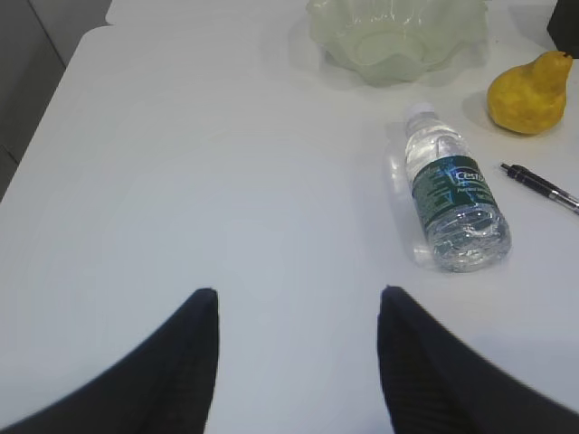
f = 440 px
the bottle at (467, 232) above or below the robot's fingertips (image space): Above.
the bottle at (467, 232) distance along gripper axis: 0.210 m.
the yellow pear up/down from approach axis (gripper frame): Up: 0.013 m.
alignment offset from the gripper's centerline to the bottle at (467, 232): Right: 0.132 m, down: 0.071 m.
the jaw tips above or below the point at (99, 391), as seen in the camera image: Above.
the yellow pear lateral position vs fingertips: Right: 0.227 m.
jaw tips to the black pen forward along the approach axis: 0.315 m.
